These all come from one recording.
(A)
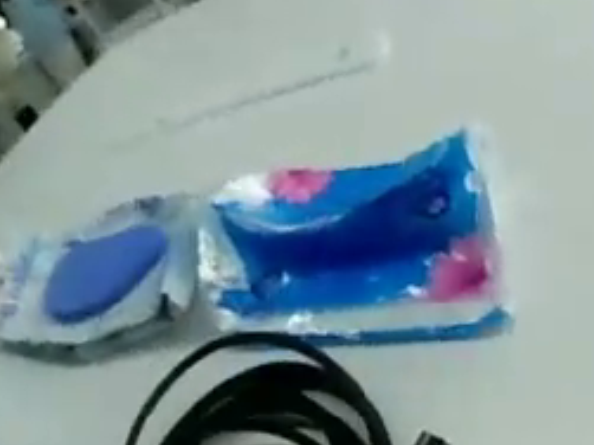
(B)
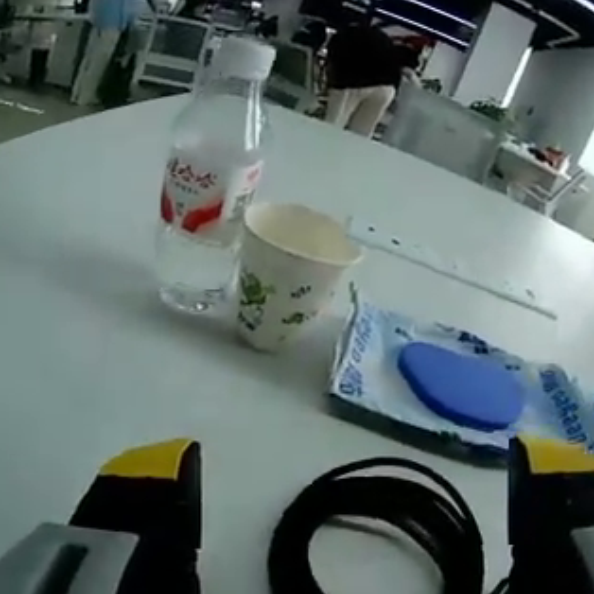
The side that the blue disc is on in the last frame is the right.
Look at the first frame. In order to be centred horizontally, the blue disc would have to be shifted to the right.
